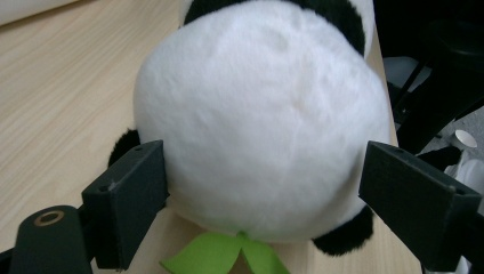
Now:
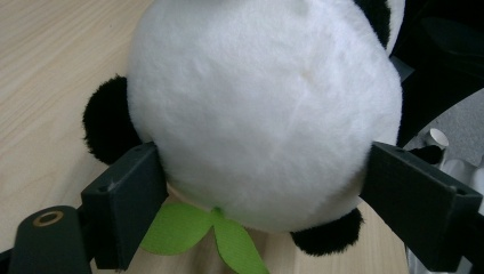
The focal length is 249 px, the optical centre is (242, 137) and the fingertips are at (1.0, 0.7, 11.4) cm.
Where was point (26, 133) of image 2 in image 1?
[70, 146]
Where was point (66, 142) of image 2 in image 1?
[102, 153]
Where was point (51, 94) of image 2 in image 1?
[89, 112]
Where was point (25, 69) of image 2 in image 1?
[68, 92]
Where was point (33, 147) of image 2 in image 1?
[76, 159]
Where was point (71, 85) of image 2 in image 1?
[104, 104]
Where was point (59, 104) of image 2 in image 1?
[96, 121]
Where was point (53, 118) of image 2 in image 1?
[91, 133]
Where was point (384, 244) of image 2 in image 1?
[395, 242]
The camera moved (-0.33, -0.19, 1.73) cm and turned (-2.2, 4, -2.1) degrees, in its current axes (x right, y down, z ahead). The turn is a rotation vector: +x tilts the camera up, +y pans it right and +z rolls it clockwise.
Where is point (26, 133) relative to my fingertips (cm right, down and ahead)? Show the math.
In image 1: (70, 146)
Lens distortion: small
With the camera's turn undone = (70, 146) rotated by (2.2, -4, 2.1) degrees = (43, 130)
Disparity in x = 43 - 26 = 17 px
Pixels from centre = 43 - 242 = -199 px
Depth = (focal length · move right - pixels from centre · move ahead) / disparity = (249 · (-0.33) - (-199) · 1.73) / 17 = (-82.17 - (-344.27)) / 17 = 262.1 / 17 = 15.4 cm
Right of the camera ≈ -13.5 cm
Down from the camera ≈ -0.3 cm
Offset = (right, down, depth) - fingertips = (-13.5, -0.3, 15.4) - (1.0, 0.7, 11.4) = (-14.5, -1.0, 4.0) cm
Would the fingertips close on that exact spot? no
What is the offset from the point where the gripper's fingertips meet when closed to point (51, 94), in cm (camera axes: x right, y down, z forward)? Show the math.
In image 1: (89, 112)
Lens distortion: small
With the camera's turn undone = (89, 112) rotated by (2.2, -4, 2.1) degrees = (64, 95)
Disparity in x = 64 - 51 = 13 px
Pixels from centre = 64 - 242 = -178 px
Depth = (focal length · move right - pixels from centre · move ahead) / disparity = (249 · (-0.33) - (-178) · 1.73) / 13 = (-82.17 - (-307.94)) / 13 = 225.77 / 13 = 17.4 cm
Right of the camera ≈ -13.5 cm
Down from the camera ≈ -3.1 cm
Offset = (right, down, depth) - fingertips = (-13.5, -3.1, 17.4) - (1.0, 0.7, 11.4) = (-14.5, -3.8, 6.0) cm
Would the fingertips close on that exact spot? no
